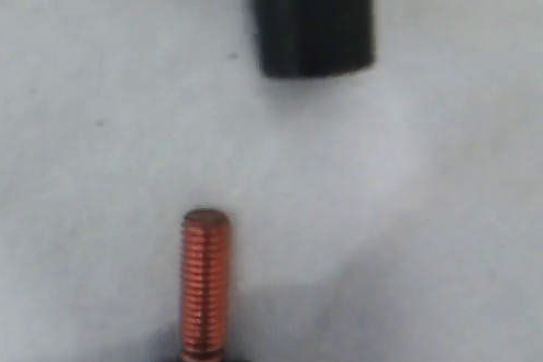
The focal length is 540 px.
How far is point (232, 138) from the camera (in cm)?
10.1
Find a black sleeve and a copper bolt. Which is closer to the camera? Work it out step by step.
Black sleeve: pixel (313, 37), depth: about 7.9 cm
Copper bolt: pixel (204, 287), depth: about 10.1 cm
Compare the depths: 7.9 < 10.1
Closer: black sleeve
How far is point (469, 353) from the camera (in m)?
0.121
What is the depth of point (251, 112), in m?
0.099
